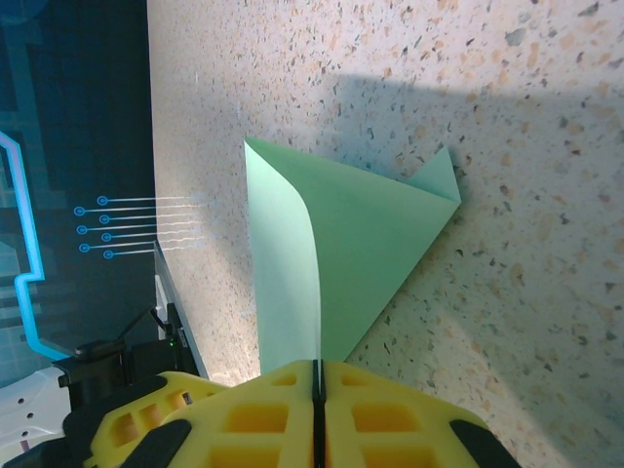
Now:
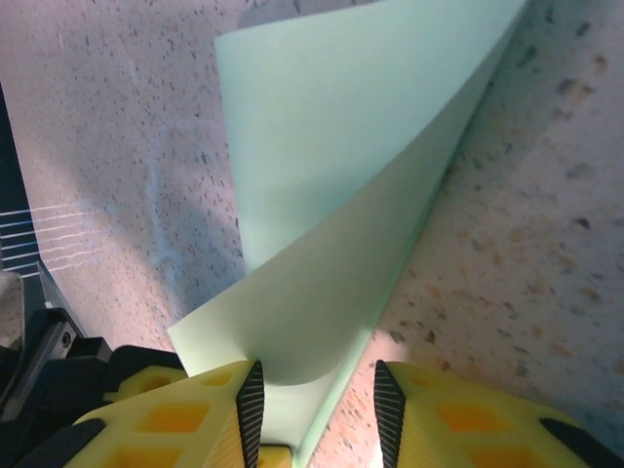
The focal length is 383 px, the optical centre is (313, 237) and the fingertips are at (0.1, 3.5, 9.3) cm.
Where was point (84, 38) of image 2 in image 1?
[211, 79]
